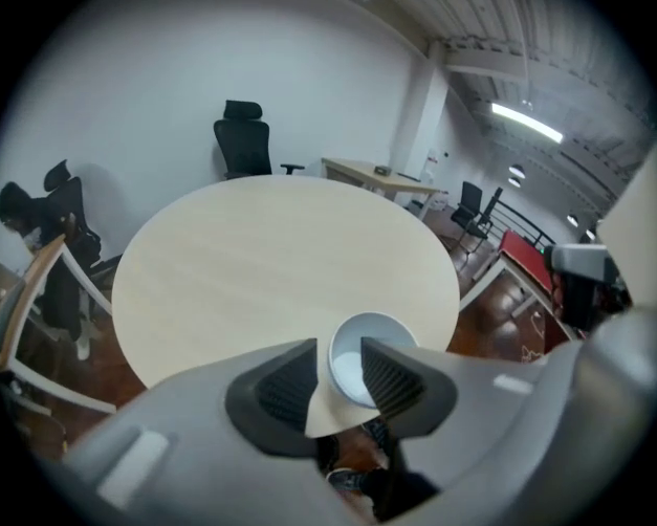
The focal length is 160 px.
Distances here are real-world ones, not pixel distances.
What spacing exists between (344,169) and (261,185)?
37.29 inches

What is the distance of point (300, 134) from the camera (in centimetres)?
119.4

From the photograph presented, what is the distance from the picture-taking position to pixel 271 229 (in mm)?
338

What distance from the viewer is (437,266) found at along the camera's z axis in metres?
0.323

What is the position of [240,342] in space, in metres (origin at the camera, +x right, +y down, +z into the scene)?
(-0.100, 0.090, 0.156)

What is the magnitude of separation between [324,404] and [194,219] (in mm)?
482

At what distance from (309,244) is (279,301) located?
143 millimetres

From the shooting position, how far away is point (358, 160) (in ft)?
5.447

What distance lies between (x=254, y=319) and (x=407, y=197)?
2.942 metres

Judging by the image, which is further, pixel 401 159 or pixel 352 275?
pixel 401 159

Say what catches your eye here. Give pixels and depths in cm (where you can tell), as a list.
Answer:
- cup (356, 367)
- black office chair (243, 137): 90.0 cm

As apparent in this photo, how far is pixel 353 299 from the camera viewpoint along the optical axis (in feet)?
0.743

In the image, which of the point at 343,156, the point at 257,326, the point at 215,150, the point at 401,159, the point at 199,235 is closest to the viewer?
the point at 257,326

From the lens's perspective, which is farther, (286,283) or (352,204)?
(352,204)

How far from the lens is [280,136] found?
112.7cm

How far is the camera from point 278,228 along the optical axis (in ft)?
1.134

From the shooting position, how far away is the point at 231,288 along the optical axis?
0.209 meters

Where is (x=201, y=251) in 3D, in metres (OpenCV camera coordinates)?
(-0.242, -0.021, 0.257)
